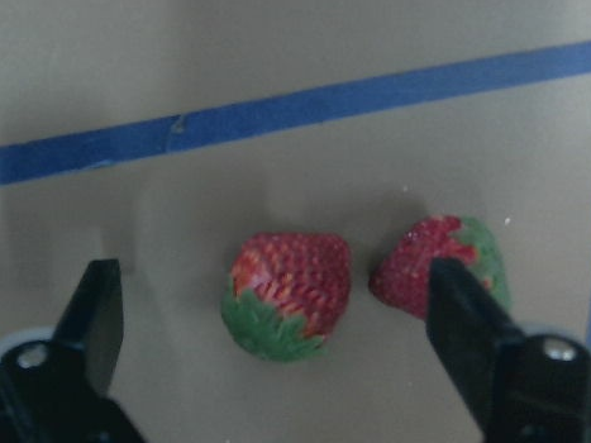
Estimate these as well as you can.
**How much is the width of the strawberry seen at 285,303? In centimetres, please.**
roughly 3.0 centimetres

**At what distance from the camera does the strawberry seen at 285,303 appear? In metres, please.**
roughly 0.140 metres

